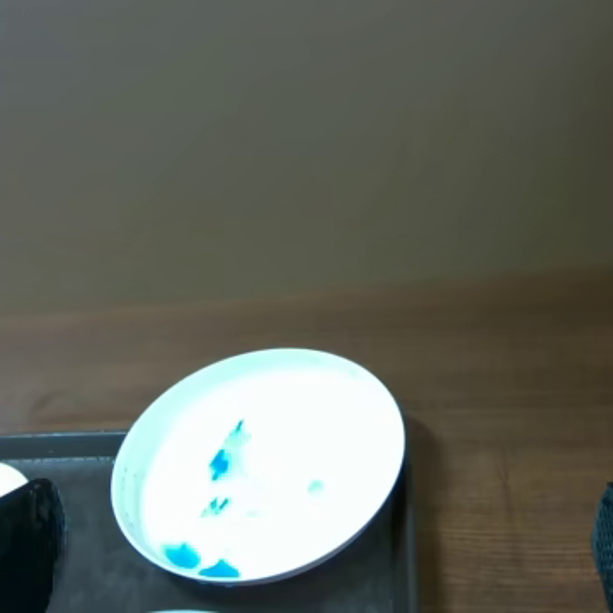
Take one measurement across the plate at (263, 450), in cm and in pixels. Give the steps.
Physical span ~ 17.6 cm
Edges: (125, 534), (392, 400)
Span in pixels = sqrt((392 - 125)**2 + (534 - 400)**2) = 299 px
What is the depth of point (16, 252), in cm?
64.1
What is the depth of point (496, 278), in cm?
59.9
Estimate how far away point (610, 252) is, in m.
0.590
